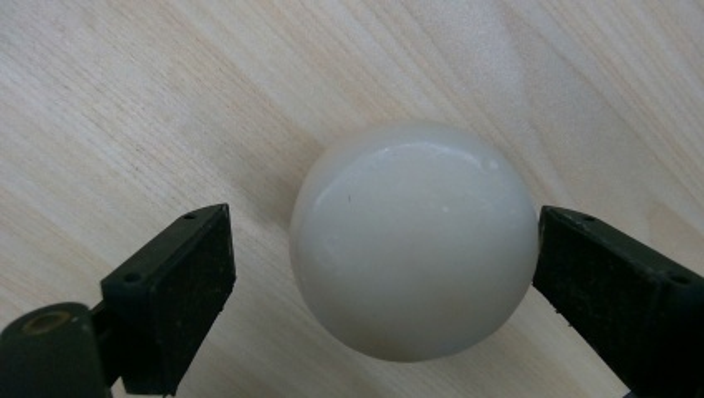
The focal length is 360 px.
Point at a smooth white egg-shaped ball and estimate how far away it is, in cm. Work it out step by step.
Location: (414, 223)
Edges: (291, 242), (537, 242)
Size in pixels = 537 − 291 = 246 px
Real size ≈ 5.8 cm
Depth = focal length × real size / size in pixels = 360 × 5.8 / 246 = 8.5 cm
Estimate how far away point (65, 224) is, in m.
0.125
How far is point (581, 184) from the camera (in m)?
0.125
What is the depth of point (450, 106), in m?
0.117
